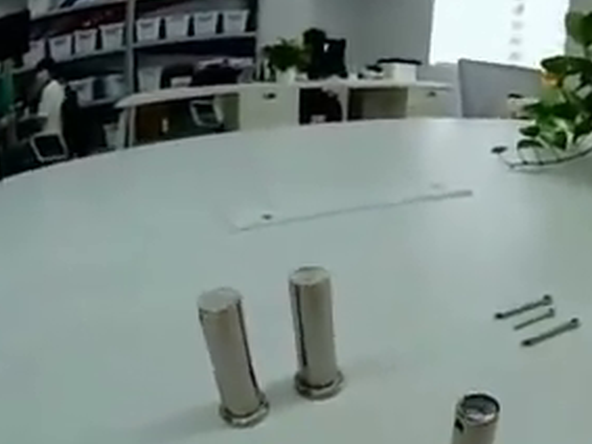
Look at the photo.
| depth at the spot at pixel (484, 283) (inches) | 12.1 |
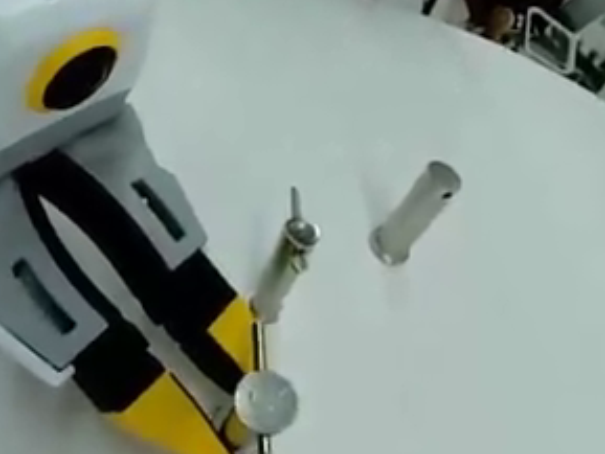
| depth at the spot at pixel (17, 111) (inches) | 3.4 |
